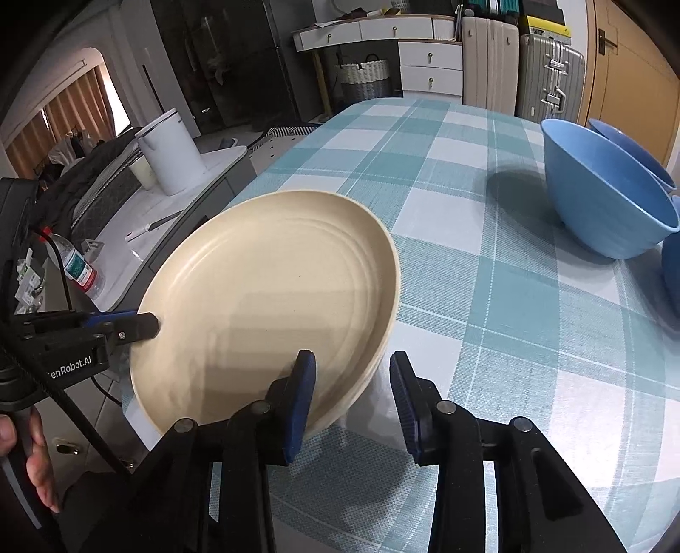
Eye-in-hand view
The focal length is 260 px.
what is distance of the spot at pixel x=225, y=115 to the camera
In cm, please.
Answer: 173.5cm
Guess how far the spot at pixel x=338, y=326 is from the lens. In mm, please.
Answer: 152mm
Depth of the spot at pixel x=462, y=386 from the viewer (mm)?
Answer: 134mm
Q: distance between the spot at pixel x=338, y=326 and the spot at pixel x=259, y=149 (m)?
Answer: 1.727m
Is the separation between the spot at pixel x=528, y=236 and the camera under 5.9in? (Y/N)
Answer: N
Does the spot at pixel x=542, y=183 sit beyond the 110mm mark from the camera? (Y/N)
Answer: Y
